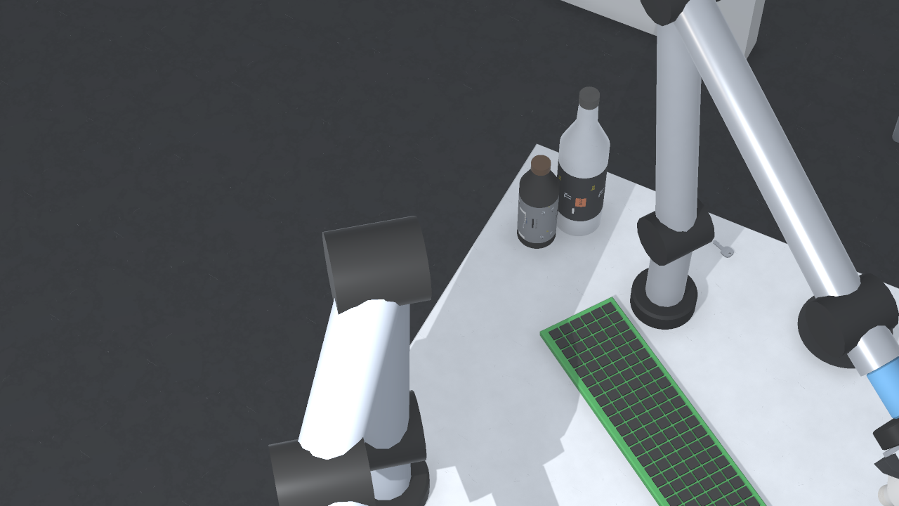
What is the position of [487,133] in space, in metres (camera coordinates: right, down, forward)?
(0.085, -0.265, 3.849)

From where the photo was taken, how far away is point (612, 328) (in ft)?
8.612

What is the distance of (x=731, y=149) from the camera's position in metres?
3.822

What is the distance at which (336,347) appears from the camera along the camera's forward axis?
1.908 meters

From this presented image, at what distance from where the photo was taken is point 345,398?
190.8 cm

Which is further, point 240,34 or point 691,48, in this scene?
point 240,34

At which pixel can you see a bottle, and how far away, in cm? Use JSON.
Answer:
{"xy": [583, 169], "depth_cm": 260.4}

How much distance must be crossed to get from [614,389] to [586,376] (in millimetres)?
47

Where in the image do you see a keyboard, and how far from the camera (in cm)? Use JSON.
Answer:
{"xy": [646, 411], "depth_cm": 254.5}

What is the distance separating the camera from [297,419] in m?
3.433

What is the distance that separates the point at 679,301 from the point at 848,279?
21.15 inches

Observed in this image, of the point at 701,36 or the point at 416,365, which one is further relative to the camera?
the point at 416,365

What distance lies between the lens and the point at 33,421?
3431 millimetres

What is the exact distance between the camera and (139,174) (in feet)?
12.422

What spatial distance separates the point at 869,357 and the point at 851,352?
0.025m

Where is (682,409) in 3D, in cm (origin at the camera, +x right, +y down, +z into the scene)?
(34.2, 23.0, 254.4)

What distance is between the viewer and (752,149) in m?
2.139

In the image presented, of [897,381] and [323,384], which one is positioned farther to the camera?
[897,381]

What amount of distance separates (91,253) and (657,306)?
1496 millimetres
